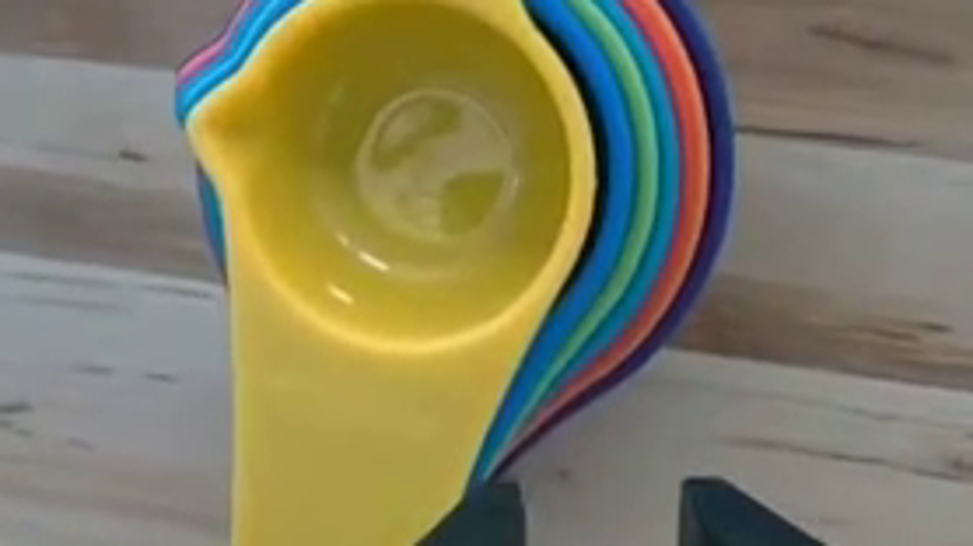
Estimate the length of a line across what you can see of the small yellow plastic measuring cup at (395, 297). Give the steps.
Actual span: about 4.9 cm
Edge pixels: (234, 312), (562, 283)
Span in pixels = sqrt((562 - 234)^2 + (312 - 283)^2) = 329 px
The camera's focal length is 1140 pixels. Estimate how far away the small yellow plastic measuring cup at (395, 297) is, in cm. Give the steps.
Depth = focal length * actual span / span in pixels = 1140 * 4.9 / 329 = 17.0 cm
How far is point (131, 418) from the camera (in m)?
0.259
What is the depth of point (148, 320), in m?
0.253
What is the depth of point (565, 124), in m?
0.156
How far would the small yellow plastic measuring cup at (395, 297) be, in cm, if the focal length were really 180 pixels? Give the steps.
Depth = focal length * actual span / span in pixels = 180 * 4.9 / 329 = 2.7 cm
